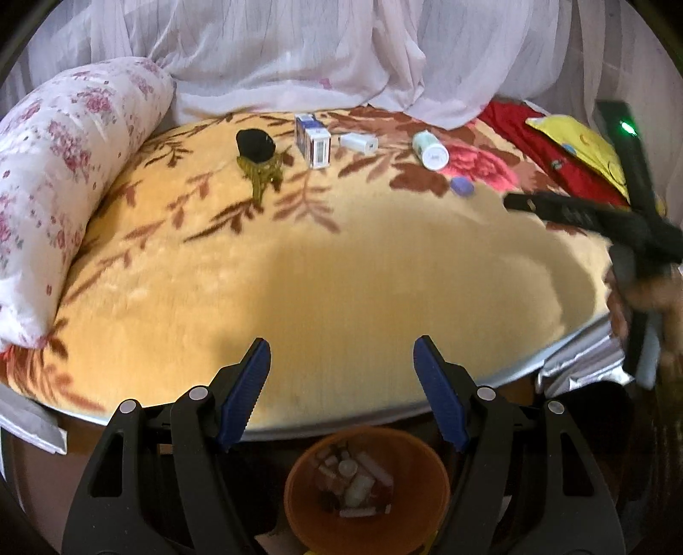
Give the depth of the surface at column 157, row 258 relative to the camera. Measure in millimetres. around 218 mm
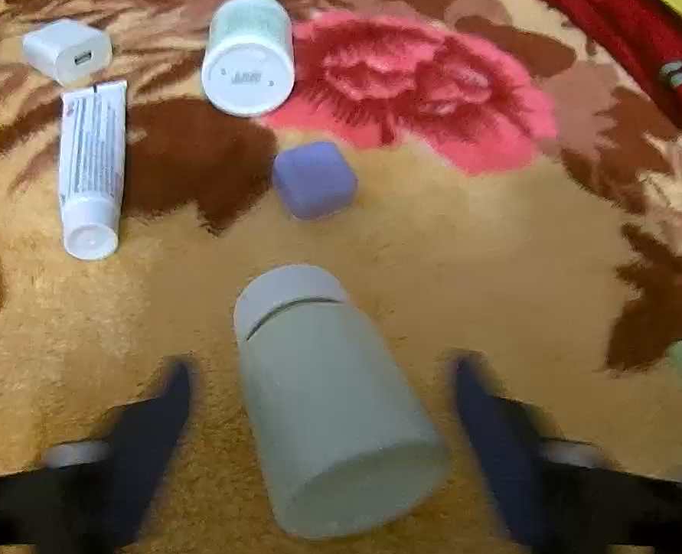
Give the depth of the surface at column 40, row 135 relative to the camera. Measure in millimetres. around 199 mm
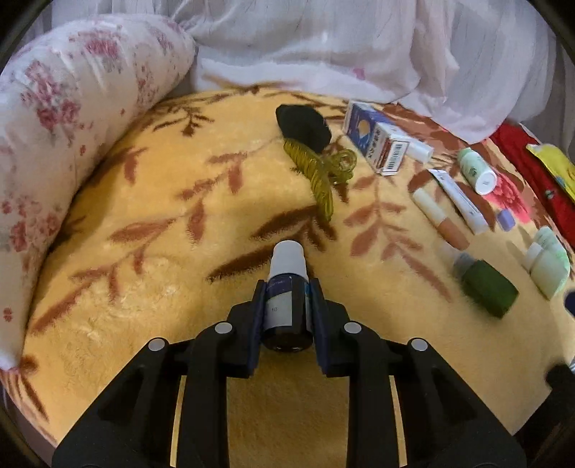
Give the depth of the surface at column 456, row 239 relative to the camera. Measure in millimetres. around 173 mm
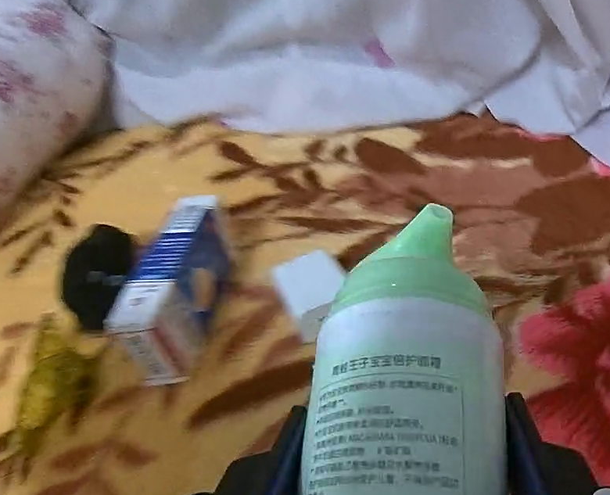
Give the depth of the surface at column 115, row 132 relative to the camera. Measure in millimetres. around 659 mm
